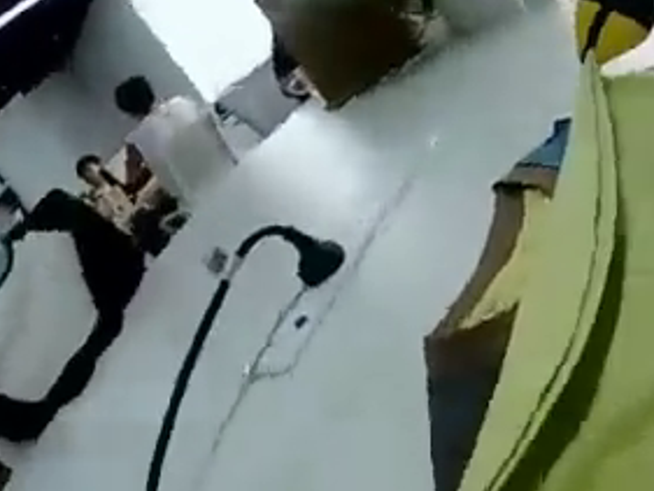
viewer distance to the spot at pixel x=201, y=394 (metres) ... 0.339
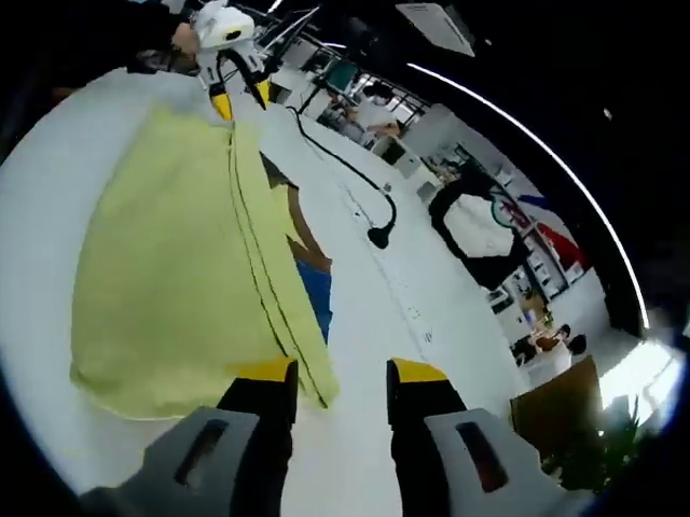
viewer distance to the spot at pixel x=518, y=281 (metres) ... 2.234
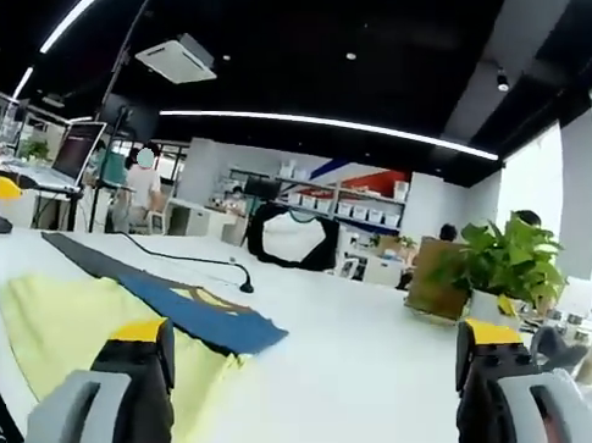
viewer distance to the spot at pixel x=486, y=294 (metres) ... 0.529
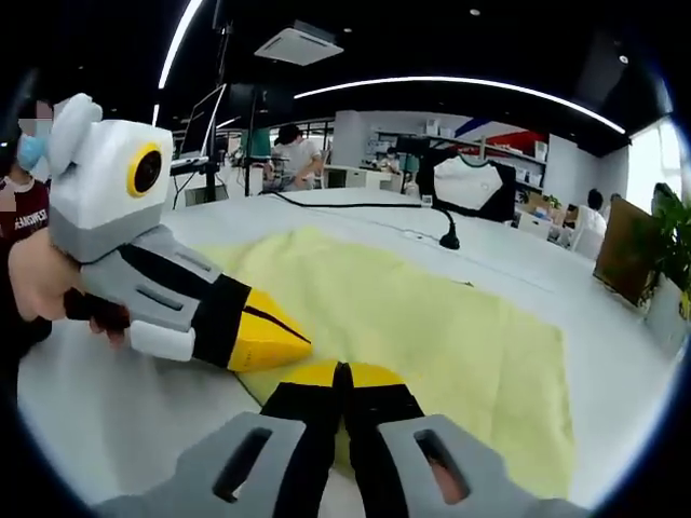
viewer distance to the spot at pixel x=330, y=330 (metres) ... 0.150
